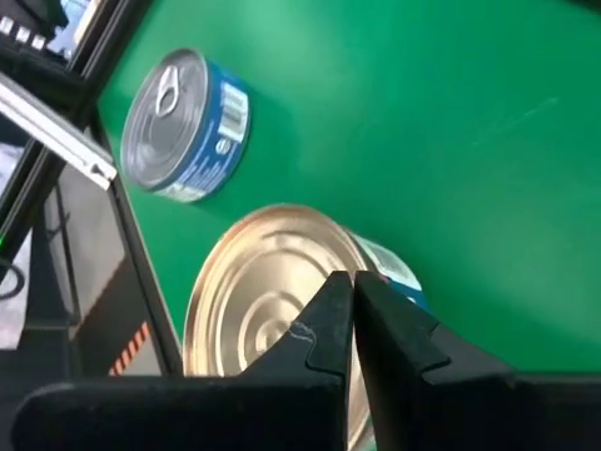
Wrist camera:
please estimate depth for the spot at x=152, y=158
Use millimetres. Approx. 234 millimetres.
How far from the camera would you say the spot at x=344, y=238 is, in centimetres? Approx. 12.1 centimetres.
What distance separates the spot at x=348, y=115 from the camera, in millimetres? Approx. 192 millimetres.
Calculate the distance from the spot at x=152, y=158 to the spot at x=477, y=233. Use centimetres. Approx. 17.8 centimetres.
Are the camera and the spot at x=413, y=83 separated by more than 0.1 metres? Yes.
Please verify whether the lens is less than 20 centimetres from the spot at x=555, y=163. Yes.
